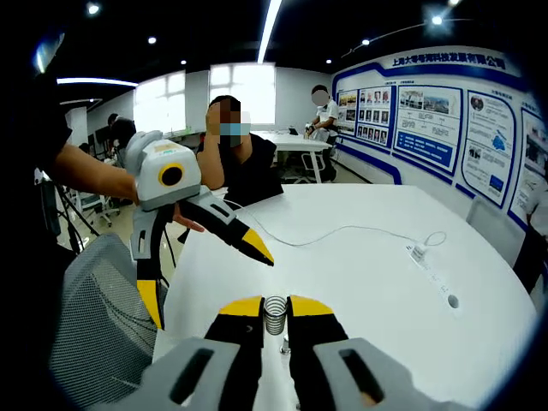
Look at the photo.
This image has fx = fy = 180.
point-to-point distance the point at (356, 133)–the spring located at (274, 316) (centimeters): 386
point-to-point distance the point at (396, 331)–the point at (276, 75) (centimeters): 480
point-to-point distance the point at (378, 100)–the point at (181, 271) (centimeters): 340
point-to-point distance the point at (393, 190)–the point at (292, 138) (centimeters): 203
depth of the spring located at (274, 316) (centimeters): 10
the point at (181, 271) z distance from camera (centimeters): 33
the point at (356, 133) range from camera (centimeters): 317
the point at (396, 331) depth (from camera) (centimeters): 21
